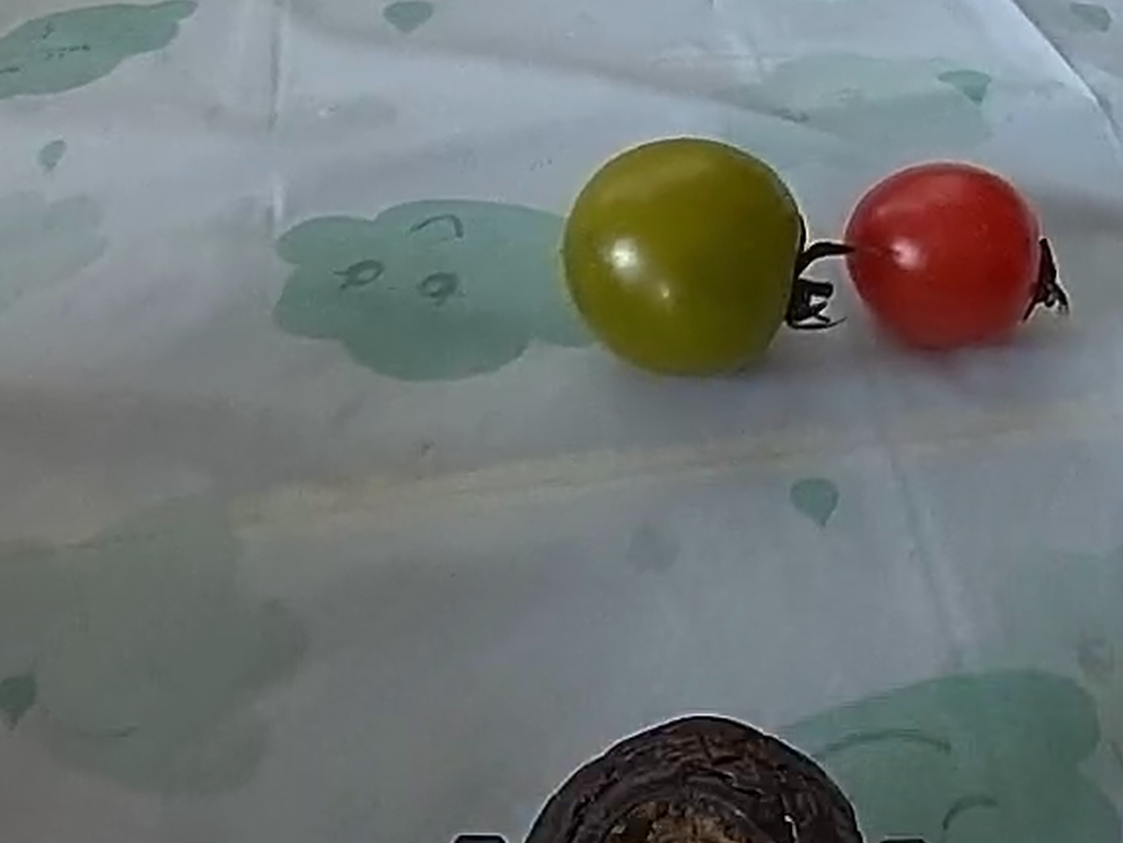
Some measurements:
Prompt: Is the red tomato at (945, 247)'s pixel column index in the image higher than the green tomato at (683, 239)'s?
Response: yes

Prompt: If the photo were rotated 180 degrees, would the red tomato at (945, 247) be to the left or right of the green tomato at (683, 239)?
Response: left

